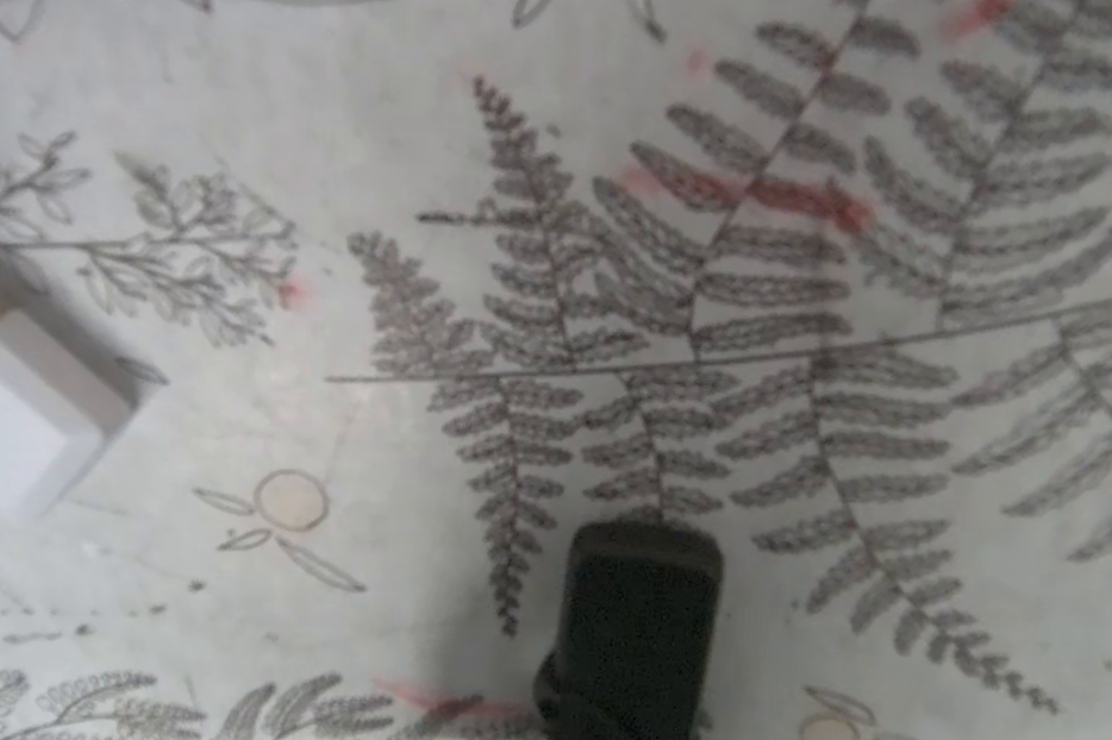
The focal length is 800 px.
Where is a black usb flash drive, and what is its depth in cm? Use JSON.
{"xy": [629, 646], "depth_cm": 9.3}
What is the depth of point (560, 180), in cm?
8.0
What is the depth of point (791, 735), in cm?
10.5
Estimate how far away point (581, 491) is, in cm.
9.3
